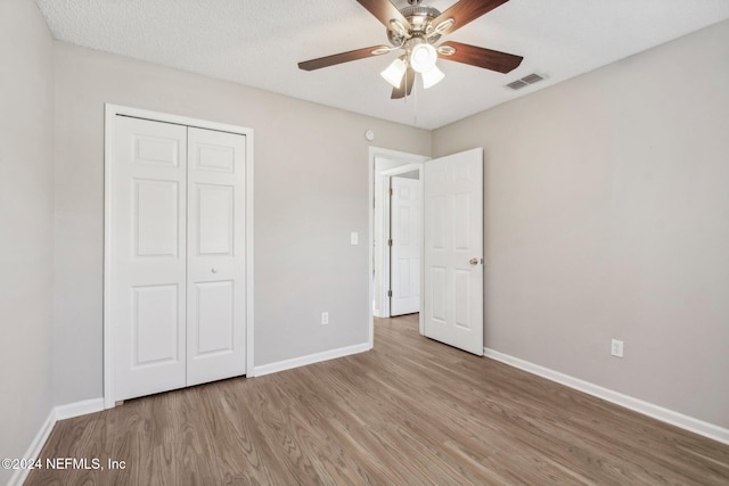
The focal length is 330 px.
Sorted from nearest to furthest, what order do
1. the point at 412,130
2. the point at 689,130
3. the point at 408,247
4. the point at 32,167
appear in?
the point at 32,167, the point at 689,130, the point at 412,130, the point at 408,247

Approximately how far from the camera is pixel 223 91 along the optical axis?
2.72m

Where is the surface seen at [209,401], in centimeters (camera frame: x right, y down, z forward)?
(-115, 117, 241)

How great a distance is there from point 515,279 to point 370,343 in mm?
1605

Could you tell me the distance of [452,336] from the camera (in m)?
3.59

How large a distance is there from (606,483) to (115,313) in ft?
10.3

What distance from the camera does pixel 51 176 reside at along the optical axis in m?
2.10

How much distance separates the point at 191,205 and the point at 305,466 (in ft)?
6.61

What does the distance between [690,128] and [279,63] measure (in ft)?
9.23

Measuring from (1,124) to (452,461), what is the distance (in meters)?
2.69

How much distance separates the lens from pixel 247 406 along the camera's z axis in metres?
2.34

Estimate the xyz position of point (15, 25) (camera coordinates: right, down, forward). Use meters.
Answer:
(-1.67, -1.04, 1.56)

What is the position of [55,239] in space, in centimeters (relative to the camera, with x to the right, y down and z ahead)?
(-202, -2, 213)

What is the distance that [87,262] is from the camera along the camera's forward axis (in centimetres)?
224

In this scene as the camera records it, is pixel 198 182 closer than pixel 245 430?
No

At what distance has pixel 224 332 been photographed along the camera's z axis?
2.73 meters

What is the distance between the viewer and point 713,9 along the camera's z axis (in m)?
1.86

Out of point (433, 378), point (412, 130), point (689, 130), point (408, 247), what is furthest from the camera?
point (408, 247)

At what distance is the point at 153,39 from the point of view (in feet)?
7.07

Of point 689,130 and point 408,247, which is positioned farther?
point 408,247

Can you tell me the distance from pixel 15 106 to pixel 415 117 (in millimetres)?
3067

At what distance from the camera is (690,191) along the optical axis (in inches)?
82.0

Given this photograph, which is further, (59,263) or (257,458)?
(59,263)
